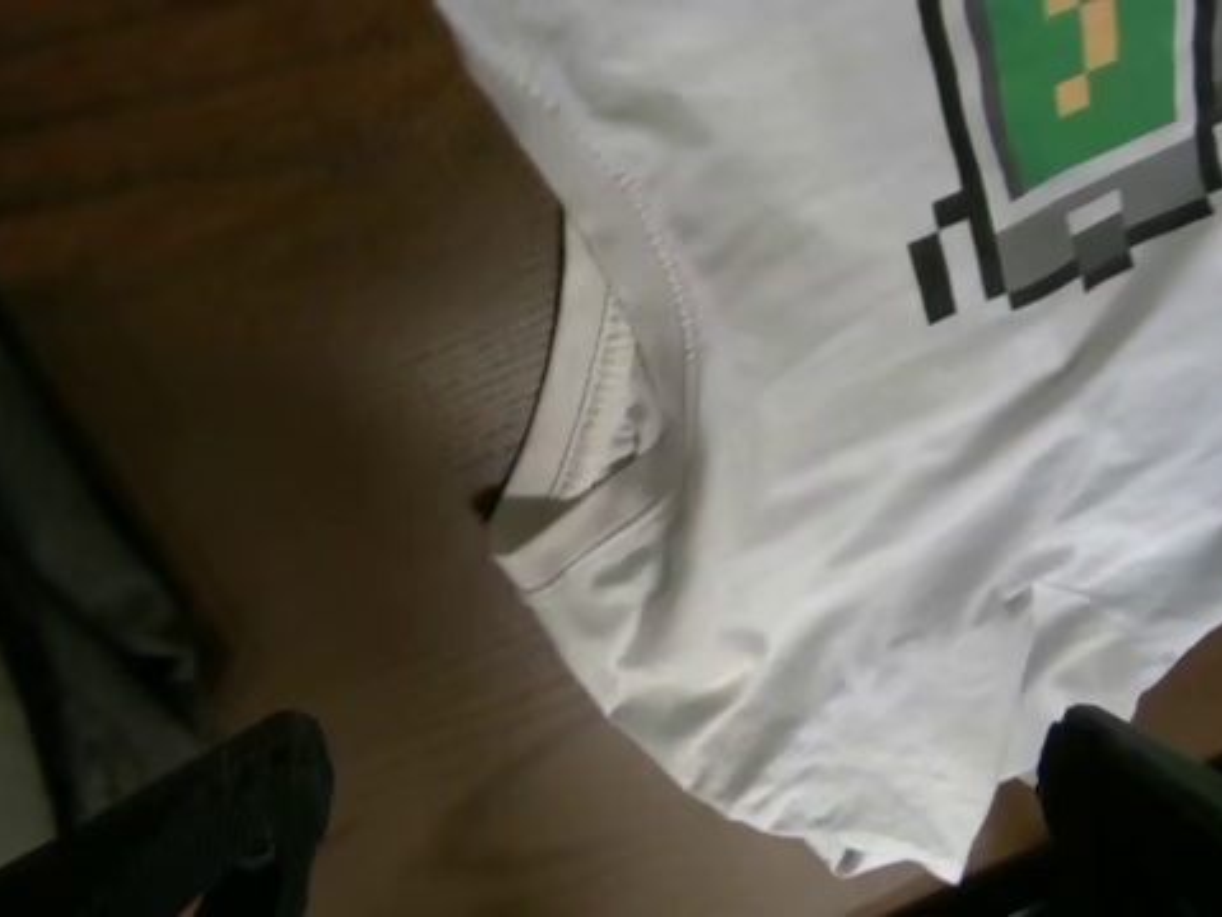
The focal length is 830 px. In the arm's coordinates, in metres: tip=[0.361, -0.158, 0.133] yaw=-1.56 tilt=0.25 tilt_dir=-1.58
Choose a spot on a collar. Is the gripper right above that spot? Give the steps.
Collar: at (607, 406)
Where the gripper would land: (551, 355)
Error right in the picture ≈ 0.014 m
Error up in the picture ≈ -0.016 m
Picture right, in the arm's axes = (cos(yaw), sin(yaw)) = (cos(-1.56), sin(-1.56)) = (0.011, -1.000)
Picture up, in the arm's axes = (-sin(yaw), cos(yaw)) = (1.000, 0.011)
Move = error right × picture right + error up × picture up = 0.014 × (0.011, -1.000) + (-0.016) × (1.000, 0.011) = (-0.016, -0.014) m
Target = tip + move = (0.361, -0.158) + (-0.016, -0.014) = (0.345, -0.172) m
Length of the move = √((-0.016)² + (-0.014)²) = 0.021 m
Lined up (within 0.02 m)? 0.021 ≥ 0.02, so no
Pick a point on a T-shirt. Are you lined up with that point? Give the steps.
T-shirt: at (889, 510)
Where the gripper would land: (551, 355)
Error right in the picture ≈ 0.105 m
Error up in the picture ≈ -0.063 m
Picture right, in the arm's axes = (cos(yaw), sin(yaw)) = (cos(-1.56), sin(-1.56)) = (0.011, -1.000)
Picture up, in the arm's axes = (-sin(yaw), cos(yaw)) = (1.000, 0.011)
Move = error right × picture right + error up × picture up = 0.105 × (0.011, -1.000) + (-0.063) × (1.000, 0.011) = (-0.062, -0.106) m
Target = tip + move = (0.361, -0.158) + (-0.062, -0.106) = (0.299, -0.264) m
Length of the move = √((-0.062)² + (-0.106)²) = 0.123 m
Lined up (within 0.02 m)? 0.123 ≥ 0.02, so no
